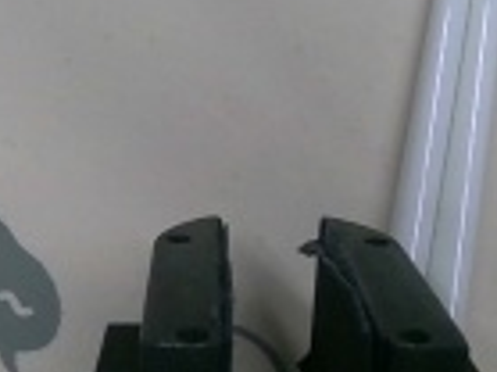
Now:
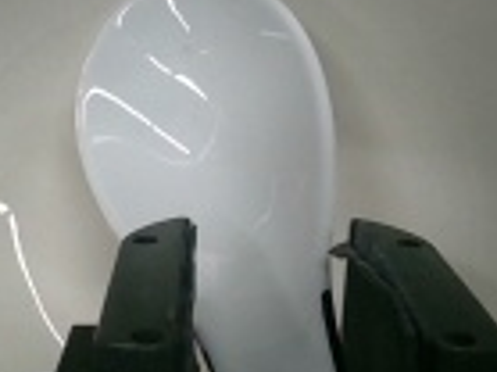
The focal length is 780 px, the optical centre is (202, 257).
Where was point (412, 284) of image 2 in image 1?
on the gripper
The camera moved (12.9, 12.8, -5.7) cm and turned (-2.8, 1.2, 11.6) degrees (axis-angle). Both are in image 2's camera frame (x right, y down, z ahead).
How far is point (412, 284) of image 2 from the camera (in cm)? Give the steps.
In image 1: it moves with the camera, so can't triangulate
Estimated depth ~ 8.8 cm
